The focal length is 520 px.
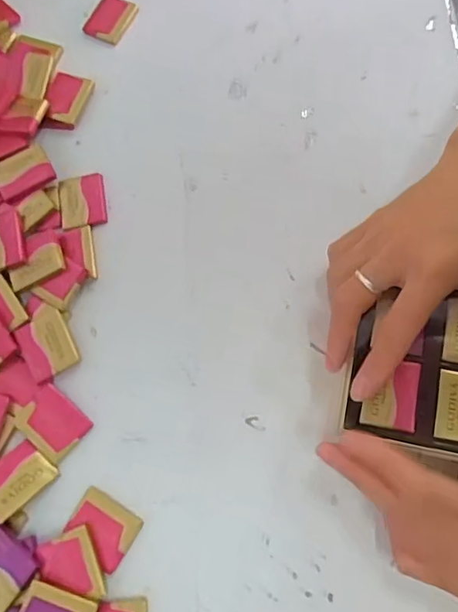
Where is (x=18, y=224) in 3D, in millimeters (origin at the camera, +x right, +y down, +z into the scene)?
(-145, -60, 380)

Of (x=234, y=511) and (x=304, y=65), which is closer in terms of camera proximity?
(x=234, y=511)

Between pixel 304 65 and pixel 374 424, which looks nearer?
pixel 374 424

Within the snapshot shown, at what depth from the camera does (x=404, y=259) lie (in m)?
0.269

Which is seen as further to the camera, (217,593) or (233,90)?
(233,90)

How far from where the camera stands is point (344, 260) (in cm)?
29.7

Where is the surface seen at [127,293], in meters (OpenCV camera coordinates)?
(-0.067, -0.011, 0.364)

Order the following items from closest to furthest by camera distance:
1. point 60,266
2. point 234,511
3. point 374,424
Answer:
point 374,424 → point 234,511 → point 60,266

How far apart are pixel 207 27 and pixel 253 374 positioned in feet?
0.923

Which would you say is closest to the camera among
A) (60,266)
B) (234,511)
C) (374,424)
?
(374,424)

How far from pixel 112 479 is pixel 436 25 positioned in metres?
0.395

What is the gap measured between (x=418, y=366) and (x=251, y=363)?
0.106 metres

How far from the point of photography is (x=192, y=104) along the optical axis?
0.395m

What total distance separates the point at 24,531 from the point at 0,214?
0.206 metres

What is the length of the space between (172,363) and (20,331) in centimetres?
10.4

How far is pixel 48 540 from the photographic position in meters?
0.343

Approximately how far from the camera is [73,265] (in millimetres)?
371

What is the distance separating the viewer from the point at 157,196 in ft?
1.253

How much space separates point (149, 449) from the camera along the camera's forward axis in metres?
0.348

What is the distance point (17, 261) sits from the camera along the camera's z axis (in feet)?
1.224

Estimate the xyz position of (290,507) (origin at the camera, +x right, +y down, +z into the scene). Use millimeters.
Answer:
(38, 117, 325)

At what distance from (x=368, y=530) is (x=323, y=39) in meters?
0.342

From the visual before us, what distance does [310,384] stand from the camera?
336 millimetres
